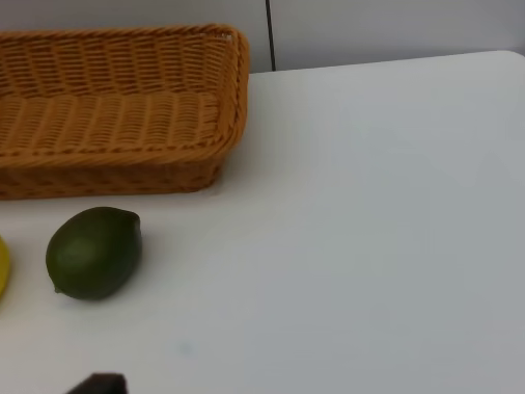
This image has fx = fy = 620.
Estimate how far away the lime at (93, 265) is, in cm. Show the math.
Real size ≈ 6.9 cm
Opposite edges: (93, 208), (93, 299)
Size in pixels = 299 − 208 = 91 px
Depth = focal length × real size ÷ size in pixels = 620 × 6.9 ÷ 91 = 47.0 cm
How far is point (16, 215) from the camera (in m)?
0.536
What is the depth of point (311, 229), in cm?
51.7
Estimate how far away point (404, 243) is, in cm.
50.2
